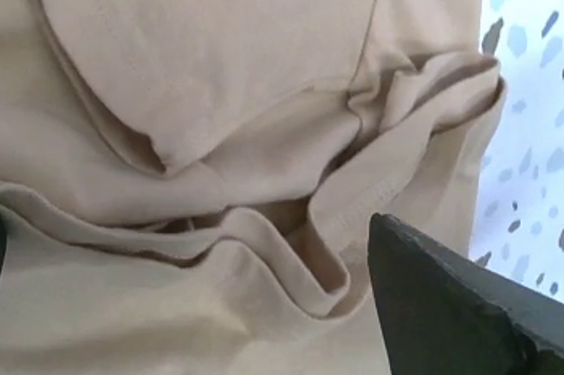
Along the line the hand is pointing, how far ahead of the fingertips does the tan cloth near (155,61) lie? 5.9 cm.
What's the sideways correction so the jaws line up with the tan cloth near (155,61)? 1.0 cm to the left.
